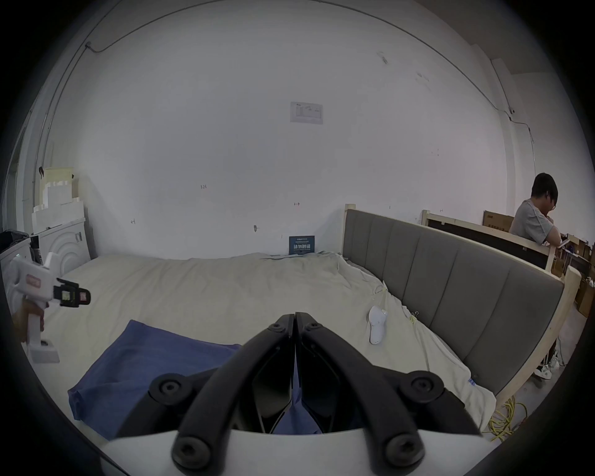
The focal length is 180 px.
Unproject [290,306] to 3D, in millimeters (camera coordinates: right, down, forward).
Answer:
(-24, 243, 594)

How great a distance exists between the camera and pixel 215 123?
3.008 ft

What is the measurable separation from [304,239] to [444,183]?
5.062 ft

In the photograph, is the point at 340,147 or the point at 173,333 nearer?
the point at 173,333

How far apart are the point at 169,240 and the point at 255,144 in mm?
886

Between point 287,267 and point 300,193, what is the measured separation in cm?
49.0

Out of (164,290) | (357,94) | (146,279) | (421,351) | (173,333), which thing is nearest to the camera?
(421,351)

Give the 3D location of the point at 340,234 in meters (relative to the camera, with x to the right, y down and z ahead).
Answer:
(0.305, -0.029, 1.246)

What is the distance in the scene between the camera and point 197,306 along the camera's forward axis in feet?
1.824

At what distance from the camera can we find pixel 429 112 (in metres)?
1.097

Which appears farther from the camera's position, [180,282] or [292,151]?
[292,151]

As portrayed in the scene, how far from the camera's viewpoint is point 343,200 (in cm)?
118.8

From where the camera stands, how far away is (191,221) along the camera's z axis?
3.426ft

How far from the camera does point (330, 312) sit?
21.90 inches

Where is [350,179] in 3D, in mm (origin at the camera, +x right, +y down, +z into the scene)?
(369, -415, 1158)

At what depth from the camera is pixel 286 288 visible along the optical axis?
2.350 feet

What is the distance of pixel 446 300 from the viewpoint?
35.3 centimetres

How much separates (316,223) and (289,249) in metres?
0.259

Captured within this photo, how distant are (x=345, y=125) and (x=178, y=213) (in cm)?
130.9

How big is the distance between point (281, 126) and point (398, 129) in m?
0.954

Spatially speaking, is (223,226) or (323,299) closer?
(323,299)

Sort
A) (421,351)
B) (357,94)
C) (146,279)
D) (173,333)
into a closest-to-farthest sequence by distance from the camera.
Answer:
(421,351), (173,333), (146,279), (357,94)

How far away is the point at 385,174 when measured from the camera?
119.0cm
